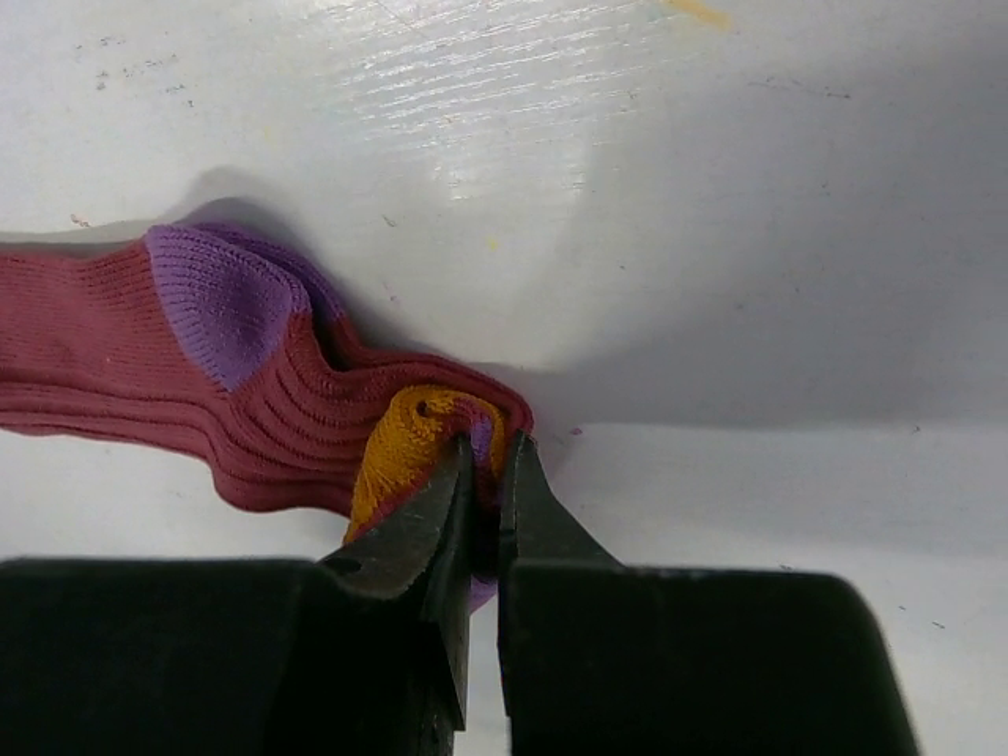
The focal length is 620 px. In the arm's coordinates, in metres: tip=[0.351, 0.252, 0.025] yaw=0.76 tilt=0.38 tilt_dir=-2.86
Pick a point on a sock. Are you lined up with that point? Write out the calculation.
Sock: at (177, 342)
Where the gripper would land: (507, 428)
Gap right in the picture ≈ -0.095 m
Gap up in the picture ≈ 0.007 m
Picture right, in the arm's axes = (cos(yaw), sin(yaw)) = (cos(0.76), sin(0.76)) = (0.725, 0.689)
Picture up, in the arm's axes = (-sin(yaw), cos(yaw)) = (-0.689, 0.725)
Move = gap right × picture right + gap up × picture up = -0.095 × (0.725, 0.689) + 0.007 × (-0.689, 0.725) = (-0.074, -0.060) m
New position = tip + move = (0.351, 0.252) + (-0.074, -0.060) = (0.277, 0.192) m
Distance to move = √((-0.074)² + (-0.060)²) = 0.095 m
Lined up (within 0.02 m)? 0.095 ≥ 0.02, so no
